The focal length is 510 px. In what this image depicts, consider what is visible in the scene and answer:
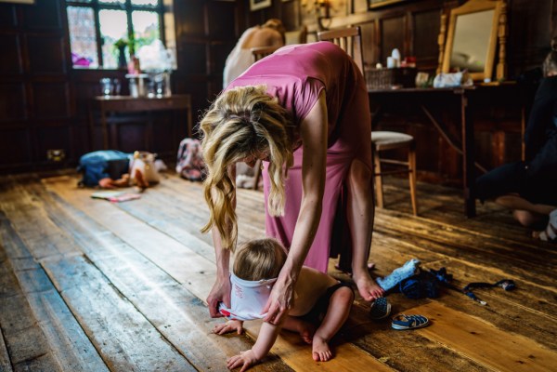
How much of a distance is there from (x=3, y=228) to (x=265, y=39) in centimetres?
259

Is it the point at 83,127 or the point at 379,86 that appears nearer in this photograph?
the point at 379,86

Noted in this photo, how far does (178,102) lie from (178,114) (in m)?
0.71

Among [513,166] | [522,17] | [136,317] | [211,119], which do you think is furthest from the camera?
[522,17]

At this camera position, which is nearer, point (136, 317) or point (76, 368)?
point (76, 368)

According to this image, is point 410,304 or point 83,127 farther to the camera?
point 83,127

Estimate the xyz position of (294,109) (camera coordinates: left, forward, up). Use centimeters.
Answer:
(-5, 142, 21)

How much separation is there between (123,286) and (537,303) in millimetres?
1620

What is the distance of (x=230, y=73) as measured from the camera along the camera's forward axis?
432cm

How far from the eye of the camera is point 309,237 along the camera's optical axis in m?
1.44

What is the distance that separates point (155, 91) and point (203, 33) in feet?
3.47

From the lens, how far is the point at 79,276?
228 cm

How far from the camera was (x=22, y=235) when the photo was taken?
117 inches

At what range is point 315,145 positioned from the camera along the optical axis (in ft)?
4.61

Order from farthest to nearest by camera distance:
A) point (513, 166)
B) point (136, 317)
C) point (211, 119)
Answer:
point (513, 166) → point (136, 317) → point (211, 119)

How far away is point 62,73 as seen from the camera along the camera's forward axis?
18.1 feet

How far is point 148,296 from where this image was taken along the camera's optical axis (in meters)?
2.04

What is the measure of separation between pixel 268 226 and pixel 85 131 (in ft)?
14.4

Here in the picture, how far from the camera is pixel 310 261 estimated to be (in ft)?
6.44

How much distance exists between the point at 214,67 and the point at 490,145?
3.72 metres

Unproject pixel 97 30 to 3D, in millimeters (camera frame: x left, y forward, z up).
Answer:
(2022, 5703, 1733)

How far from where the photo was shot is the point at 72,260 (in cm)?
250

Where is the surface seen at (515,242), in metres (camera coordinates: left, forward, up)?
(-1.19, 2.58, -0.28)
